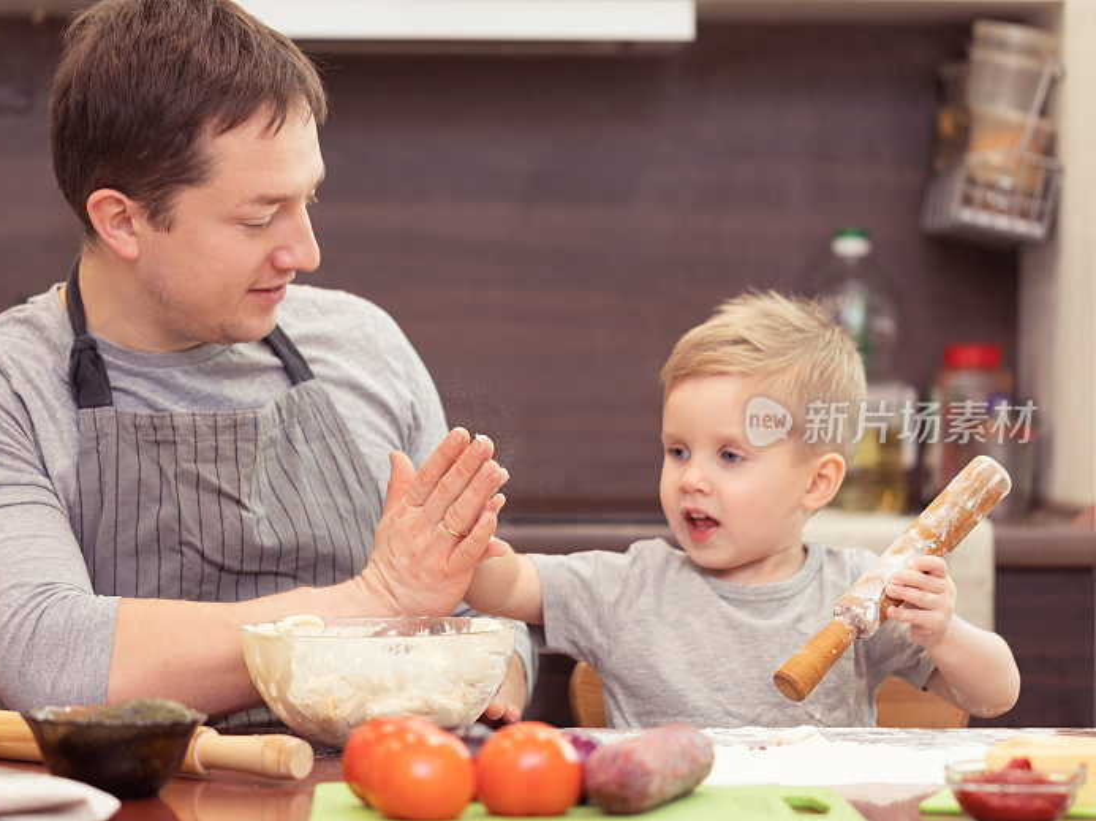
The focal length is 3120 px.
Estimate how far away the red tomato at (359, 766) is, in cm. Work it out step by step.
Edge pixels: (403, 715), (362, 803)
Actual span: about 6.2 cm
Span in the image = sqrt((403 - 362)^2 + (803 - 715)^2) = 97 px
Depth = focal length * actual span / span in the image = 3120 * 6.2 / 97 = 199.4 cm
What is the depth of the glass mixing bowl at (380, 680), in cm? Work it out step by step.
Edge pixels: (243, 653), (515, 655)
Actual span: about 19.0 cm
Span in the image = sqrt((515 - 243)^2 + (655 - 653)^2) = 272 px
Depth = focal length * actual span / span in the image = 3120 * 19.0 / 272 = 217.9 cm
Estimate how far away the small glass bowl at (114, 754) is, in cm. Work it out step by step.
Edge pixels: (31, 733), (203, 717)
Actual span: about 11.4 cm
Span in the image = sqrt((203 - 31)^2 + (733 - 717)^2) = 173 px
Depth = focal length * actual span / span in the image = 3120 * 11.4 / 173 = 205.6 cm
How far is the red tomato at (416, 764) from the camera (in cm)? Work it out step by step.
Edge pixels: (368, 770), (475, 771)
Actual span: about 6.8 cm
Span in the image = sqrt((475 - 368)^2 + (771 - 770)^2) = 107 px
Depth = focal length * actual span / span in the image = 3120 * 6.8 / 107 = 198.3 cm
